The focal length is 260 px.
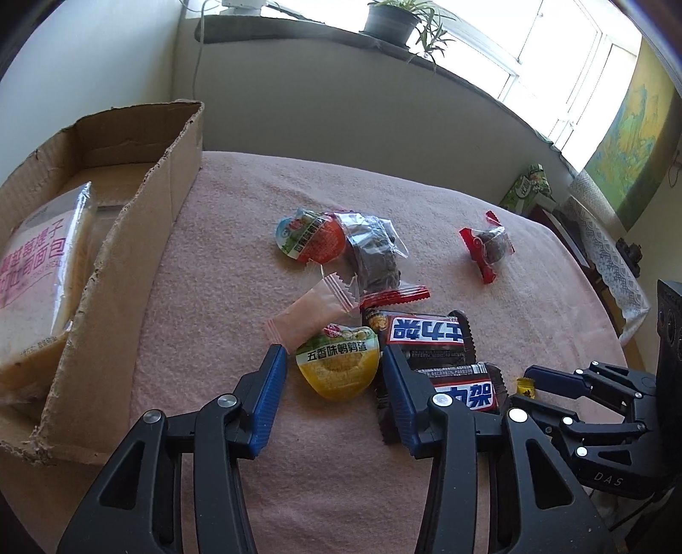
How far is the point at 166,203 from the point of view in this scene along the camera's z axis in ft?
0.40

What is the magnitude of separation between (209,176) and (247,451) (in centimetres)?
21.5

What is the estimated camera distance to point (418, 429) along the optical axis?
0.226ft

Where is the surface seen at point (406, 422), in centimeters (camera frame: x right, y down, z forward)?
(2.3, 4.5, 7.4)

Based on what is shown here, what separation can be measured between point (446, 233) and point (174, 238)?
0.24m

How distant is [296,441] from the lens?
99 mm

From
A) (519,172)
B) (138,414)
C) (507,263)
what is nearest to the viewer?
(138,414)

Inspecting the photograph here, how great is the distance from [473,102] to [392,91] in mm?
259

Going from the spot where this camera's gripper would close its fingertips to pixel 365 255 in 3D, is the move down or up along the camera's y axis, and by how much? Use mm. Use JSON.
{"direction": "up", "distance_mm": 51}

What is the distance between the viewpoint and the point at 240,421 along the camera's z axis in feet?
0.23

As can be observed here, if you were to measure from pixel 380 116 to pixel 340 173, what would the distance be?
0.47m

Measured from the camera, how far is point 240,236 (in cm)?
16.5

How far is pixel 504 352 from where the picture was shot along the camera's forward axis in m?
0.17

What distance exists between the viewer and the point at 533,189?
0.71 meters

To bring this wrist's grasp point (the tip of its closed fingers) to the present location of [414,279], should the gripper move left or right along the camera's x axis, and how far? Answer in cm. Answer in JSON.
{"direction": "right", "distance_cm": 5.8}

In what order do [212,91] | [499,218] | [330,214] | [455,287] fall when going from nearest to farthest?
[330,214]
[455,287]
[499,218]
[212,91]

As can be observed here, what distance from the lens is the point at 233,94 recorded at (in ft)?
1.52

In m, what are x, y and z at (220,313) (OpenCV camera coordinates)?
(-0.061, 0.016, 0.129)

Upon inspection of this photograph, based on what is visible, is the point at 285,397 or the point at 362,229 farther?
the point at 362,229

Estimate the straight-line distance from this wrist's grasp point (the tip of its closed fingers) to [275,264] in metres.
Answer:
0.07

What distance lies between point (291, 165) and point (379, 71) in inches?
19.00

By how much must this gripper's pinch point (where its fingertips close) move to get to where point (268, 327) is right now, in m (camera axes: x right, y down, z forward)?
(-0.035, -0.011, 0.001)

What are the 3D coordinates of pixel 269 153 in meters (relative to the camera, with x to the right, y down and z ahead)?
(-0.174, -0.339, 0.611)

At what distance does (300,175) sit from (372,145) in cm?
51.3

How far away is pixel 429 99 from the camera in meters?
0.54

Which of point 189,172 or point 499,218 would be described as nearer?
point 189,172

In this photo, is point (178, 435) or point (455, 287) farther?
point (455, 287)
